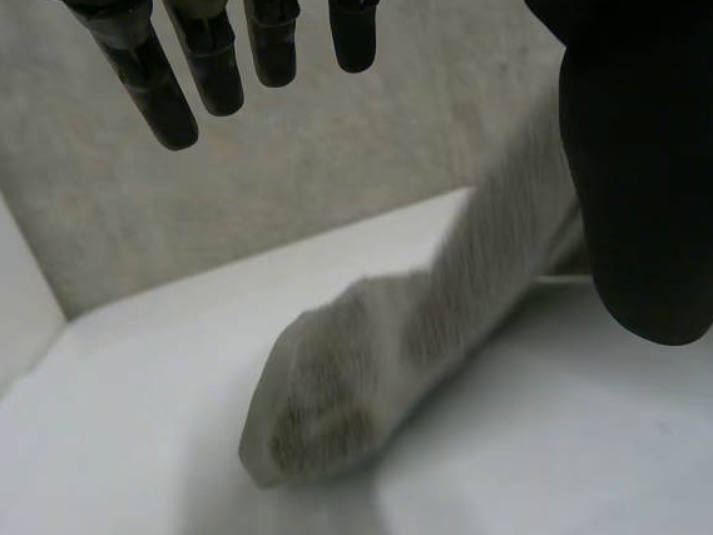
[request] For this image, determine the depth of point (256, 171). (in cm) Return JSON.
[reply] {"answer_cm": 65}
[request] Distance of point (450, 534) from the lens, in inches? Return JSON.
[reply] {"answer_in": 9}
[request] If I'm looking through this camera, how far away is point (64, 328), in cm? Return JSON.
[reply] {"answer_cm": 61}
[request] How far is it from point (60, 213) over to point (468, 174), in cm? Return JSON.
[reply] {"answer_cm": 55}
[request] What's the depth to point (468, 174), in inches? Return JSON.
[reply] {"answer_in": 29}
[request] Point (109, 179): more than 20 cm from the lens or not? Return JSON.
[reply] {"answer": true}
